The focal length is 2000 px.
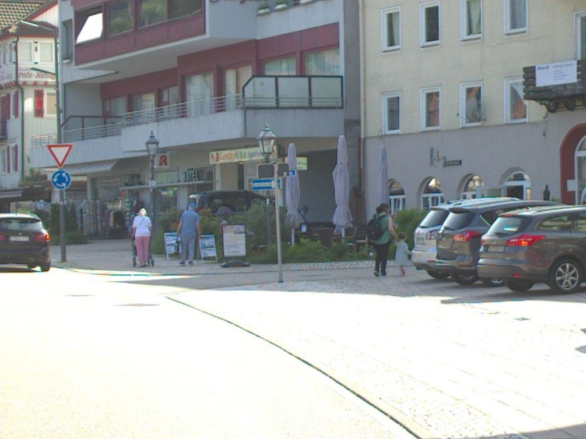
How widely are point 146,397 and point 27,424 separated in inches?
92.8

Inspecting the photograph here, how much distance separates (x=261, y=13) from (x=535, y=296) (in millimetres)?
46458

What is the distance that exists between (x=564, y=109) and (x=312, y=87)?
42.4ft

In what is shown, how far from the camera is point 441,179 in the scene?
6754 cm

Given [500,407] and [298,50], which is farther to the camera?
[298,50]

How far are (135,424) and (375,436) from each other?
1932mm

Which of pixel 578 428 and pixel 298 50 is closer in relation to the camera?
pixel 578 428

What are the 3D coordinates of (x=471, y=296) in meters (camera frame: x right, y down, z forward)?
(3.10, 1.34, 34.61)

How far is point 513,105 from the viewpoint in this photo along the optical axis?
64.0 m

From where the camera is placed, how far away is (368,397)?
17.9 meters

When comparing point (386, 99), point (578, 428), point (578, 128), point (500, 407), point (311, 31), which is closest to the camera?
point (578, 428)

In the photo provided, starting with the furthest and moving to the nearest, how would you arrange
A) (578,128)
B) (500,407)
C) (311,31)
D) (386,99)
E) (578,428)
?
(311,31) → (386,99) → (578,128) → (500,407) → (578,428)

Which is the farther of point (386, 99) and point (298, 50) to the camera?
point (298, 50)

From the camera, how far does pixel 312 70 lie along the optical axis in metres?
77.2

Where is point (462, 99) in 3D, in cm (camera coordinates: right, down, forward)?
(565, -398, 6646)

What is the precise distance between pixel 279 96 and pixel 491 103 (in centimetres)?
972

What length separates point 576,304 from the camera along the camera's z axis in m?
31.8

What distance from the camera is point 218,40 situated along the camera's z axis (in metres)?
79.9

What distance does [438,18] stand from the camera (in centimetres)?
6779

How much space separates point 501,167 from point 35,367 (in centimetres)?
4454

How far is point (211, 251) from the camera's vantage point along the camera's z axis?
55.8 metres

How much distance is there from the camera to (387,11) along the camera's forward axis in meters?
70.6

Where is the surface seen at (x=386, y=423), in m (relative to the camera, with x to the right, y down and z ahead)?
(0.73, 1.58, 15.51)
